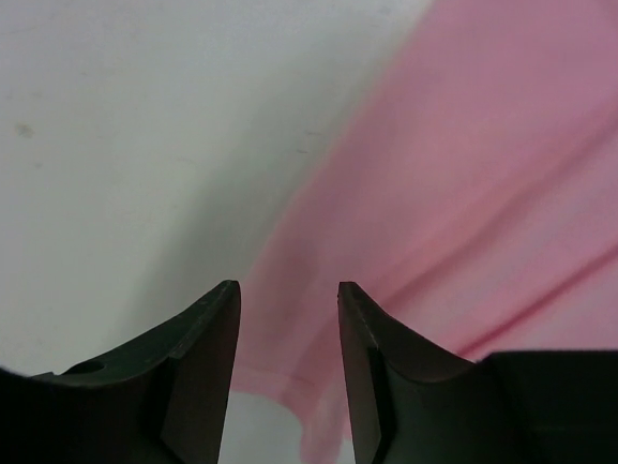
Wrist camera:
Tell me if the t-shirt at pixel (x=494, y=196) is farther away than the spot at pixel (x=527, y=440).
yes

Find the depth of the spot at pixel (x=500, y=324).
18.6 centimetres

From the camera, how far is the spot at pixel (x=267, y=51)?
15.7 centimetres

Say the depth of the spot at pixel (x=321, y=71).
15.7 centimetres

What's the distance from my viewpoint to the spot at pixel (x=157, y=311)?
20.9 centimetres

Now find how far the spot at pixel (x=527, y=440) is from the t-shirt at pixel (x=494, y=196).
15.0 centimetres

